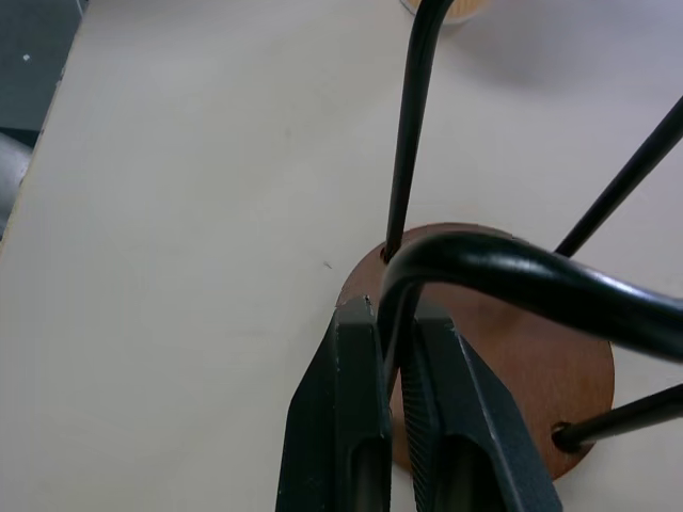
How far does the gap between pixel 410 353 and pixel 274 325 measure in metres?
0.10

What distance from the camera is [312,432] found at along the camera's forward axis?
0.06m

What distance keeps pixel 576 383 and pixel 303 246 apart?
0.11 m

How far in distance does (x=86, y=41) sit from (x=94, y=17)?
0.056ft

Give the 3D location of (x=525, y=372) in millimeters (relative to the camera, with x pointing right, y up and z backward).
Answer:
(58, -36, -129)

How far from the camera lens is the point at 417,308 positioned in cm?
8.1

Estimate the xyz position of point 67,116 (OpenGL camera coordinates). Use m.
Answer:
(-0.128, 0.066, -0.197)

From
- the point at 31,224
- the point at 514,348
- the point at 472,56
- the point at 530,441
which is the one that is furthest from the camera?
the point at 472,56

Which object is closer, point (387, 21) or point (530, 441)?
point (530, 441)

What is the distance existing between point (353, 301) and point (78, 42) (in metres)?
0.22

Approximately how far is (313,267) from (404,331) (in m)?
0.10

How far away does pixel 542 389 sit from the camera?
0.13 meters

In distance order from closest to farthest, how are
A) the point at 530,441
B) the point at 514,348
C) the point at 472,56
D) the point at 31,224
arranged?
1. the point at 530,441
2. the point at 514,348
3. the point at 31,224
4. the point at 472,56

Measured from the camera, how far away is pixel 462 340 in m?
0.07

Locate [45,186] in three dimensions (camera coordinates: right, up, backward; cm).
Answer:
(-12.9, 3.1, -18.3)

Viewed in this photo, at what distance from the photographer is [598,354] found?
142 millimetres

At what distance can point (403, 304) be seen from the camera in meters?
0.07

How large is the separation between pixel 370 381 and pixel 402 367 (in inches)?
0.66

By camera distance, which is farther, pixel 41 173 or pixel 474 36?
pixel 474 36

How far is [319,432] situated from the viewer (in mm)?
61

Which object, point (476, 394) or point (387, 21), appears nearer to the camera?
point (476, 394)

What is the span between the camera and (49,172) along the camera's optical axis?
0.19 m

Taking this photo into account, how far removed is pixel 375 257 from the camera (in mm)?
169
